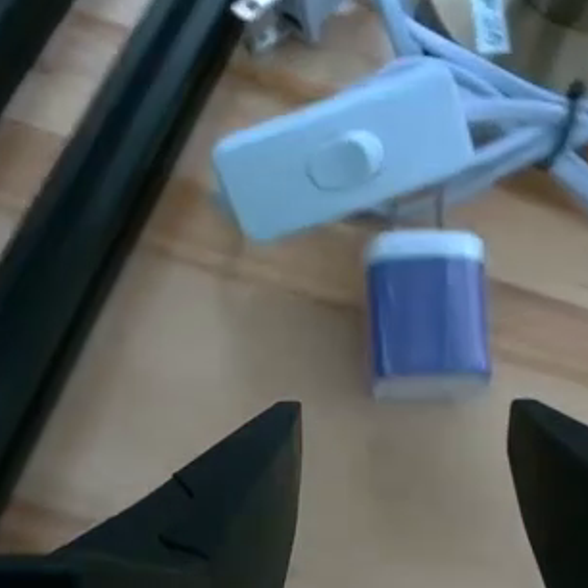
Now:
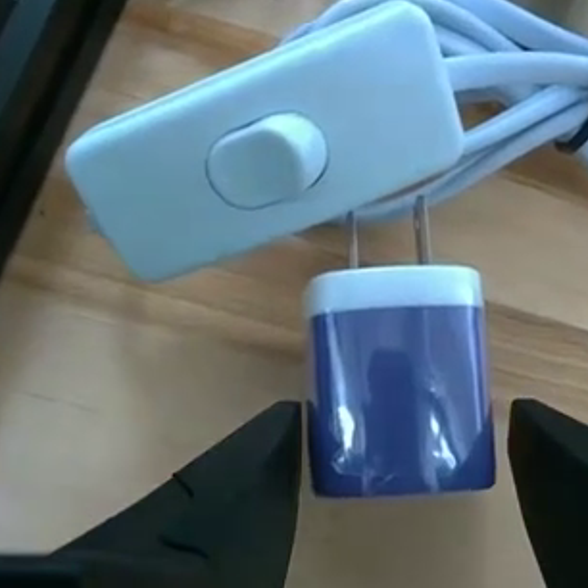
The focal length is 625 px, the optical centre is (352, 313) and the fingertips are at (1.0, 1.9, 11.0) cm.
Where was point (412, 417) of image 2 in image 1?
[435, 329]
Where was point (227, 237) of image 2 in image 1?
[317, 208]
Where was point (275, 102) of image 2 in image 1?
[353, 123]
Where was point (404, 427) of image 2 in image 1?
[431, 334]
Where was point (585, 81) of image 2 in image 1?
[552, 121]
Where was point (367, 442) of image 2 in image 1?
[409, 341]
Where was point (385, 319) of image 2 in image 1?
[419, 265]
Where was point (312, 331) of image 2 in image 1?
[368, 279]
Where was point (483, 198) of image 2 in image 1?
[484, 205]
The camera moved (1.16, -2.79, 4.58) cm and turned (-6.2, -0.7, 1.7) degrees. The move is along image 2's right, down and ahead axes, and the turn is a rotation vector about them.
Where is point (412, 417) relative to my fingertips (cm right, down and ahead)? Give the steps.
Match in image 1: (435, 329)
Lens distortion: small
Corrected for the turn = (435, 329) rotated by (6.2, 0.7, -1.7) degrees = (443, 259)
Disparity in y = 259 - 417 = -158 px
Pixels from centre = 259 - 313 = -54 px
Depth = (focal length · move down - pixels from centre · move ahead) / disparity = (625 · (-2.79) - (-54) · 4.58) / (-158) = (-1743.75 - (-247.32)) / (-158) = -1496.43 / (-158) = 9.5 cm
Right of the camera = (x - centre x) · depth / focal length = (412 - 352) · 9.5 / 625 = 0.9 cm
Down from the camera = (y - centre y) · depth / focal length = (417 - 313) · 9.5 / 625 = 1.6 cm
Offset = (right, down, depth) - fingertips = (0.9, 1.6, 9.5) - (1.0, 1.9, 11.0) = (-0.1, -0.3, -1.5) cm
Would the fingertips close on that exact spot? yes
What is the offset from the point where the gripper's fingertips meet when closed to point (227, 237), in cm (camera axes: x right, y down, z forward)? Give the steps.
Match in image 1: (317, 208)
Lens distortion: small
Corrected for the turn = (317, 208) rotated by (6.2, 0.7, -1.7) degrees = (320, 138)
Disparity in y = 138 - 237 = -99 px
Pixels from centre = 138 - 313 = -175 px
Depth = (focal length · move down - pixels from centre · move ahead) / disparity = (625 · (-2.79) - (-175) · 4.58) / (-99) = (-1743.75 - (-801.5)) / (-99) = -942.25 / (-99) = 9.5 cm
Right of the camera = (x - centre x) · depth / focal length = (227 - 352) · 9.5 / 625 = -1.9 cm
Down from the camera = (y - centre y) · depth / focal length = (237 - 313) · 9.5 / 625 = -1.2 cm
Offset = (right, down, depth) - fingertips = (-1.9, -1.2, 9.5) - (1.0, 1.9, 11.0) = (-2.9, -3.1, -1.5) cm
Would the fingertips close on that exact spot? no
